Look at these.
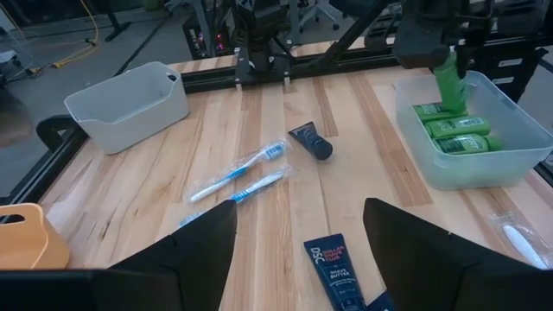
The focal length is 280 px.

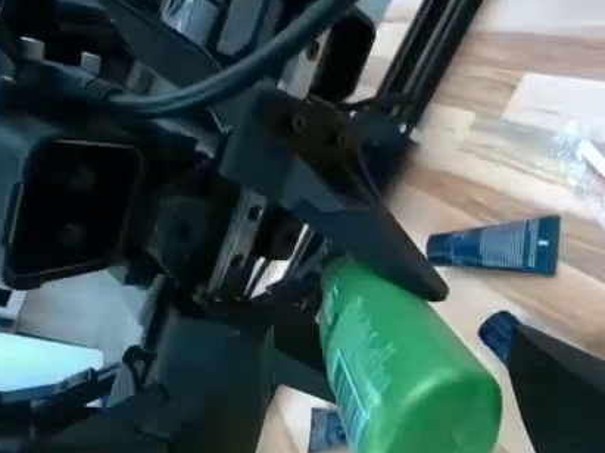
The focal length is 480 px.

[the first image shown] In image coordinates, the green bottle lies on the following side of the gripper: right.
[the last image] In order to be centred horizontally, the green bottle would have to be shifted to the left.
